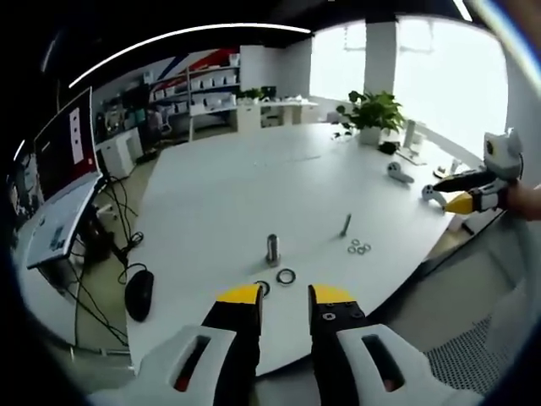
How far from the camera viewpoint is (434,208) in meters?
0.474

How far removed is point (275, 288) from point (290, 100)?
12.317 ft

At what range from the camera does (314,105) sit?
3.105 metres

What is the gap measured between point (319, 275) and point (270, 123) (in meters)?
4.661

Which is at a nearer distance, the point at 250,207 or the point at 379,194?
the point at 250,207

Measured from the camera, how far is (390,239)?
0.371 m

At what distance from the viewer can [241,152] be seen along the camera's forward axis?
78.3cm

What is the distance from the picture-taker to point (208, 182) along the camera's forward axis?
57.1 centimetres

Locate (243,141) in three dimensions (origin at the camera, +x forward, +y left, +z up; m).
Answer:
(0.916, 0.212, 0.354)

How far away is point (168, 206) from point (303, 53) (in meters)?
5.093

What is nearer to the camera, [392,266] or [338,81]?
[392,266]

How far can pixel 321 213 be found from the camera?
17.68 inches

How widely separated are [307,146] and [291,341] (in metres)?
0.821

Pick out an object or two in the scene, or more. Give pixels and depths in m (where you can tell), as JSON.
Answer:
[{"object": "thicker bolt", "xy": [272, 249], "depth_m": 0.303}, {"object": "mouse", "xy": [138, 294]}, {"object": "potted plant", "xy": [370, 114], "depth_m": 0.822}]

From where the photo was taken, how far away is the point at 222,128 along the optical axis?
4.277 m

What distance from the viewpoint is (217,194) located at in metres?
0.511

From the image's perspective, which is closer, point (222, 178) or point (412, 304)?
point (412, 304)

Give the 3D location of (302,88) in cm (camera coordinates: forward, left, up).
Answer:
(401.9, -51.3, 315.6)
